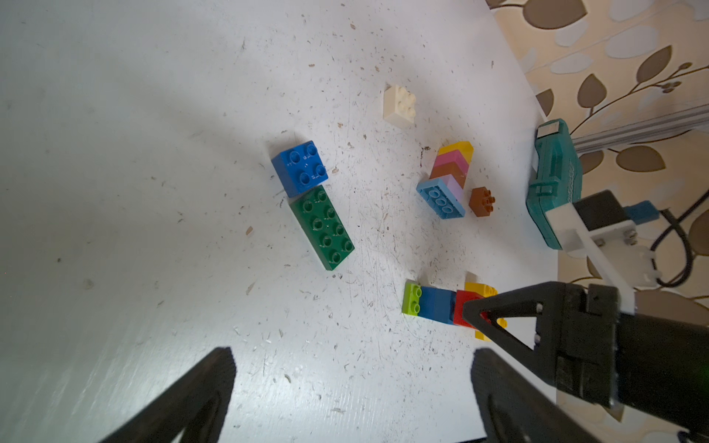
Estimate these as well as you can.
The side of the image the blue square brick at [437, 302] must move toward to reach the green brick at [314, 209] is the left.
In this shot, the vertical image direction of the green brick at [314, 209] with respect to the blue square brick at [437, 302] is up.
